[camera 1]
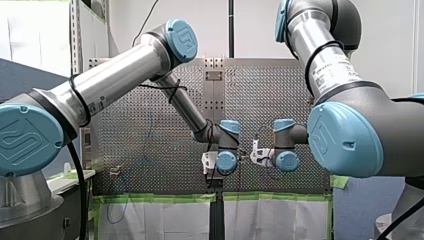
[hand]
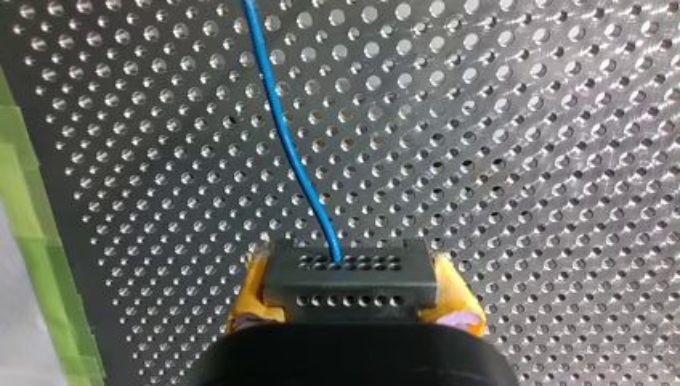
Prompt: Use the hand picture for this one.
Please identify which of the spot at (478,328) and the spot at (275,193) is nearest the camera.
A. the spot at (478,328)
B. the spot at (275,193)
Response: A

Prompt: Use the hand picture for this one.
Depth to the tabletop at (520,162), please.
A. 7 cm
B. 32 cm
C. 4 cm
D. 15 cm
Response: B

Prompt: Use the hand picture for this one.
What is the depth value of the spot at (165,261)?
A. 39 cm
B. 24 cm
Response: A

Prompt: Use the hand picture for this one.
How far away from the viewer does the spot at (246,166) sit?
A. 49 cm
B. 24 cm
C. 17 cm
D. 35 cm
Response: D

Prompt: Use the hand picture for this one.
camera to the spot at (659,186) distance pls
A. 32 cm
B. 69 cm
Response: A

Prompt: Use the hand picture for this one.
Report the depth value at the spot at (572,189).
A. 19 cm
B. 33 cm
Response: B

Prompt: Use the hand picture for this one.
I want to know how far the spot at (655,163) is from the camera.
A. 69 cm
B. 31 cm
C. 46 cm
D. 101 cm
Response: B

